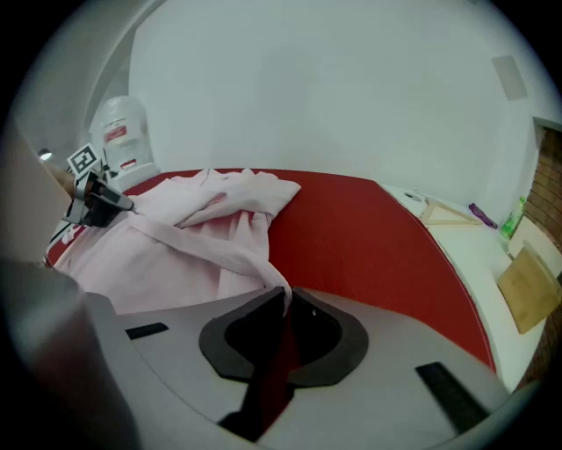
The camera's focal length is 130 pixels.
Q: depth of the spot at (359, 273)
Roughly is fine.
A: The spot at (359, 273) sits about 0.13 m away.
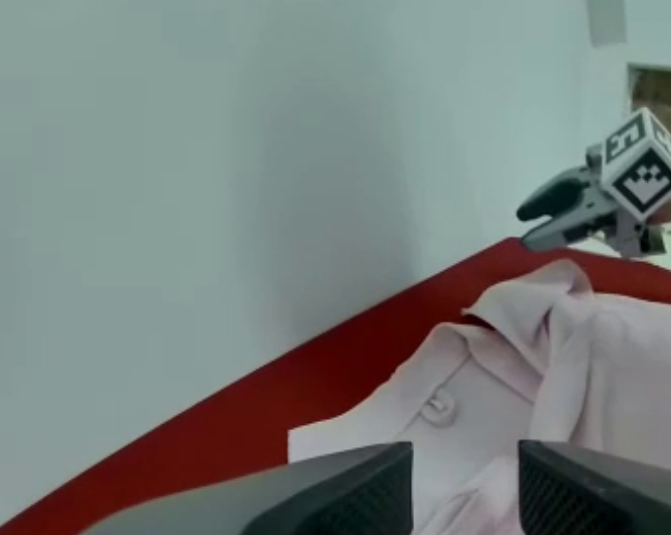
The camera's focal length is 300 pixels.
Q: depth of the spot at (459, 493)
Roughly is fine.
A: The spot at (459, 493) sits about 0.13 m away.
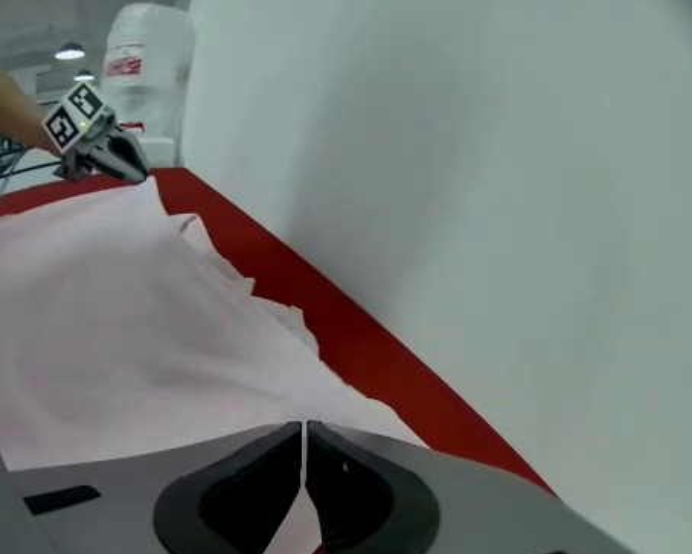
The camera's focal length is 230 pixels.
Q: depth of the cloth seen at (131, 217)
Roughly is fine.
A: The cloth seen at (131, 217) sits about 0.26 m away.
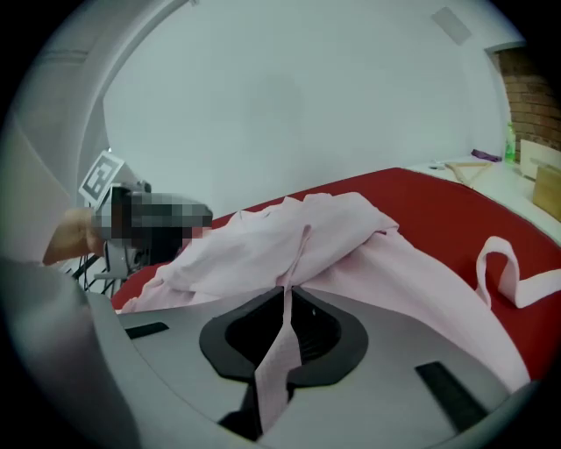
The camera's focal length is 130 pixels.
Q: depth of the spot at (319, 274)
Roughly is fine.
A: The spot at (319, 274) sits about 0.14 m away.
